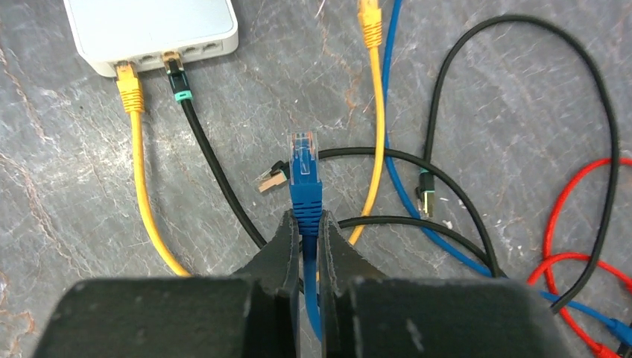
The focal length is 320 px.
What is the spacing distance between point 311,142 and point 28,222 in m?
0.21

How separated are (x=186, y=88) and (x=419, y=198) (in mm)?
200

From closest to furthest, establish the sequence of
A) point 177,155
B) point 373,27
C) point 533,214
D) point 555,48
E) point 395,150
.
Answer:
point 373,27, point 177,155, point 395,150, point 533,214, point 555,48

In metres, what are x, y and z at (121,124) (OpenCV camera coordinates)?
(-0.138, -0.040, 0.229)

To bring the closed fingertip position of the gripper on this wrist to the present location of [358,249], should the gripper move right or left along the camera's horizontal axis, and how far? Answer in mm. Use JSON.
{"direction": "right", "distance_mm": 37}

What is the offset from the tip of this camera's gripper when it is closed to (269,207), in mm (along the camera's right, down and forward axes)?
(-33, 4, 96)

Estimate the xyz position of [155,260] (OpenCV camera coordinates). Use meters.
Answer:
(-0.112, 0.056, 0.225)

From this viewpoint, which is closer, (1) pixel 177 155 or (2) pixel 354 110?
(1) pixel 177 155

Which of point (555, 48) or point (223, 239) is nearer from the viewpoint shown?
point (223, 239)

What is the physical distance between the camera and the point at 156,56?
0.733ft

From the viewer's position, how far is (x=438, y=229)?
264 millimetres

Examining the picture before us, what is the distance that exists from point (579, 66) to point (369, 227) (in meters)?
0.28

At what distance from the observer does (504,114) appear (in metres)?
0.30

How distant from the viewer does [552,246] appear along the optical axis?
299 millimetres

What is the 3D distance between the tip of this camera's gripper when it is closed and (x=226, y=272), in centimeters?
11.7

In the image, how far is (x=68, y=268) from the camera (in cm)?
21.3

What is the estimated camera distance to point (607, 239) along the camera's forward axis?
0.31 m

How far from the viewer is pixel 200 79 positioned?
0.800 feet

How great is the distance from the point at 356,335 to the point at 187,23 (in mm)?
245

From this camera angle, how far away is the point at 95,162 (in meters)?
0.22

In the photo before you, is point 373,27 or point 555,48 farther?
point 555,48

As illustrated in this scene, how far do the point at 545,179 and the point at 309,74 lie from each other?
243 mm

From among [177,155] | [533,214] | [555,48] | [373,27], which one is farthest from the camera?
[555,48]

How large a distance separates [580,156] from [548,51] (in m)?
0.11

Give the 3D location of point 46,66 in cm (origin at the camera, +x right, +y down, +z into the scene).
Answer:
(-18.6, -7.9, 22.2)

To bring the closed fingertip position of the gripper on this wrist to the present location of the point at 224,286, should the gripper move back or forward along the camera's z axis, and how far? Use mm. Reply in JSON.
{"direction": "back", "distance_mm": 116}

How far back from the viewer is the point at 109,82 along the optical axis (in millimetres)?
230
